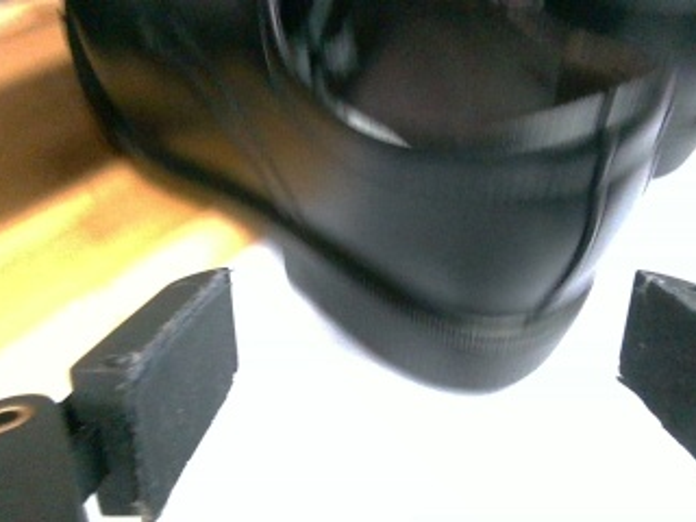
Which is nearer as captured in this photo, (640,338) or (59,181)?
(640,338)

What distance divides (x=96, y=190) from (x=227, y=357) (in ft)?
0.480

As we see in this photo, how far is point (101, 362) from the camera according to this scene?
6.8 centimetres

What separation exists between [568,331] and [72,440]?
15.6cm

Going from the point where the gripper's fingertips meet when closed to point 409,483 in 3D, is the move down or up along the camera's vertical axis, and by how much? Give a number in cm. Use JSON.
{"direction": "down", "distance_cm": 6.0}

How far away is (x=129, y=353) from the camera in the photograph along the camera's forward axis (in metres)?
0.069

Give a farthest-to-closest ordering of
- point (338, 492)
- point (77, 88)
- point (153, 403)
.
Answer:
point (77, 88)
point (338, 492)
point (153, 403)

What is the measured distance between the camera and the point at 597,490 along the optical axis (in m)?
0.139

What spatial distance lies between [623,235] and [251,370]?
15.8 centimetres

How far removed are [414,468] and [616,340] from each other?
88mm

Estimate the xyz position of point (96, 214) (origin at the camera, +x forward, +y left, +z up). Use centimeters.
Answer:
(20.1, 10.2, 1.9)

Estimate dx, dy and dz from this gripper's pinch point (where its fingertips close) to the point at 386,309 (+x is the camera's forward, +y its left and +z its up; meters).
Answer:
(0.048, 0.006, -0.009)

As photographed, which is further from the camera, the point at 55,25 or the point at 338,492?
the point at 55,25

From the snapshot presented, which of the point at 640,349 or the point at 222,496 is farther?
the point at 222,496

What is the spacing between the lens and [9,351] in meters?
0.164

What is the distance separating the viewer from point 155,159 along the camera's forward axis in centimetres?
20.7

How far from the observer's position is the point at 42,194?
0.209m

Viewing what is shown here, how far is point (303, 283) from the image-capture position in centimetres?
18.0

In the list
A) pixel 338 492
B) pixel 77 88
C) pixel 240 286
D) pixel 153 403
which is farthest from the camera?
pixel 77 88

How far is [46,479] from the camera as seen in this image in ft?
0.180

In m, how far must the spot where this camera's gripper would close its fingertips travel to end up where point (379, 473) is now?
0.066

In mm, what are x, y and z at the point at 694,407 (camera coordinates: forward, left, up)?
(73, -57, -24)

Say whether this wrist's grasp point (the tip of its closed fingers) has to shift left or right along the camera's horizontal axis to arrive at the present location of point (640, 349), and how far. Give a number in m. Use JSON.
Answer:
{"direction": "right", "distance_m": 0.036}

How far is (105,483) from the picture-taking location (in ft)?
0.227

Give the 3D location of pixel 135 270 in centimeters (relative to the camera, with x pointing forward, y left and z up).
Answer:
(18.2, 7.8, -0.4)

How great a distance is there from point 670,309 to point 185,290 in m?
0.087
